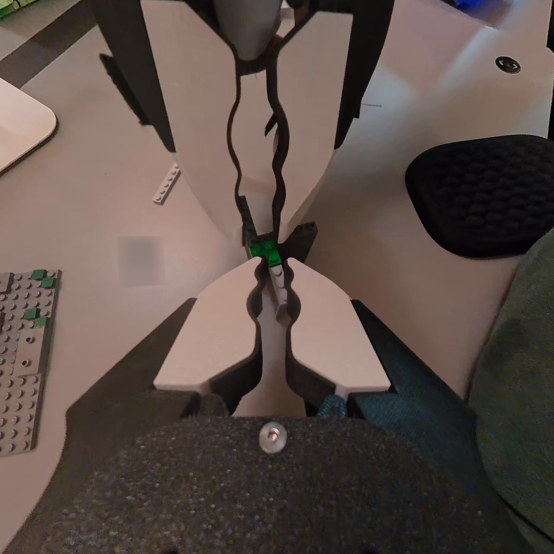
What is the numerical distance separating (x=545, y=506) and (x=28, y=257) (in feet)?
1.242

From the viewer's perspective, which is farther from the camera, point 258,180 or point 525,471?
point 258,180

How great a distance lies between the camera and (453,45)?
330 millimetres

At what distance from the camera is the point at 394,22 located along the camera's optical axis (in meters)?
0.337

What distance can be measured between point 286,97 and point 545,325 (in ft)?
0.659

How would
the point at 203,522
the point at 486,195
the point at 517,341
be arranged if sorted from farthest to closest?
the point at 486,195
the point at 517,341
the point at 203,522

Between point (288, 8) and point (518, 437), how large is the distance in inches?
20.68

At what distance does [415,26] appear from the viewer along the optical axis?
1.107 ft

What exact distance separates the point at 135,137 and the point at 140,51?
0.703 feet

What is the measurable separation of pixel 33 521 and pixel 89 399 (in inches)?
0.86

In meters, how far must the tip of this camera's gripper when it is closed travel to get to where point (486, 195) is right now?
0.229

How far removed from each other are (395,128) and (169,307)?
31.3 centimetres

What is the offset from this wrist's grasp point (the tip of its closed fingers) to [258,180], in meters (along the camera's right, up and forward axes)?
(-0.018, 0.090, 0.094)

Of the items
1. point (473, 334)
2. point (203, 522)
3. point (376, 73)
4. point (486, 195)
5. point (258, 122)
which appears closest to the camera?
point (203, 522)

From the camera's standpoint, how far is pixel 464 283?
8.52 inches

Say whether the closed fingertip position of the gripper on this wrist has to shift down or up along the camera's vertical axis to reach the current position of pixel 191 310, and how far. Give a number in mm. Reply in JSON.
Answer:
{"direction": "down", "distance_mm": 22}

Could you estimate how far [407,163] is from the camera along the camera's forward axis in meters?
0.257

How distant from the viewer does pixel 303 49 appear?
0.081 metres

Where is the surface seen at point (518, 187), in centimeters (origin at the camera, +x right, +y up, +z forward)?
(23.8, 8.8, 22.9)

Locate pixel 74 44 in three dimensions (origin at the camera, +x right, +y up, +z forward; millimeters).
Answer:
(-244, 280, 280)

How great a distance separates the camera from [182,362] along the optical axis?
6.8cm

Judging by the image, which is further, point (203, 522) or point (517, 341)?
point (517, 341)

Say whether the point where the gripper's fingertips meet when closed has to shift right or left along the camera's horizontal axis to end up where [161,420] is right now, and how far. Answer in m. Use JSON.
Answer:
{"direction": "left", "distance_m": 0.026}

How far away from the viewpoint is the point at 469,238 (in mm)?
212

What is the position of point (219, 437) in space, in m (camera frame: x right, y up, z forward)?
(-0.012, -0.034, 0.049)

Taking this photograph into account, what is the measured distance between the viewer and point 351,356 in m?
0.072
